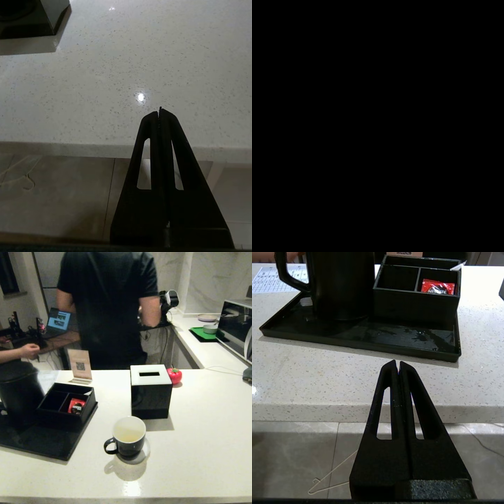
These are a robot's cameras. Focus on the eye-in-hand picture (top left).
**I need the actual distance from the spot at (113, 54) to the spot at (53, 146), not the on-screen one. Report lengths in cm.**
about 18.9 cm

**How much distance separates the camera from the spot at (53, 146)? Report lengths in cm.**
about 31.5 cm

**Depth reading at the spot at (18, 184)? Report lengths in cm.**
about 123.7 cm

**The spot at (11, 235) closer than 200 cm to the lens?**
yes

**camera distance: the spot at (217, 104) less than the spot at (113, 54)?**
yes

